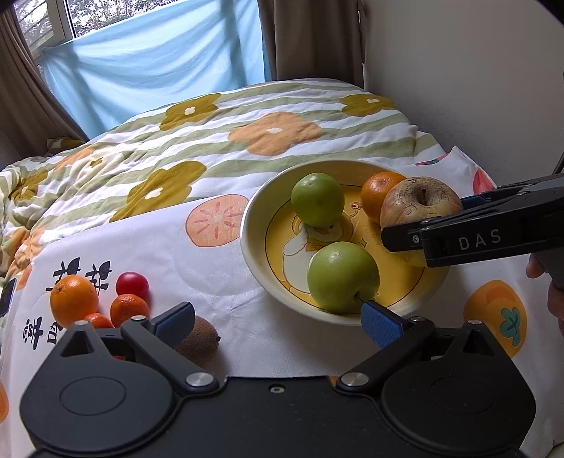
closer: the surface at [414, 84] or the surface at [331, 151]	the surface at [331, 151]
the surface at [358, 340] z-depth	19.5 centimeters
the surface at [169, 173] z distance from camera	69.4 centimeters
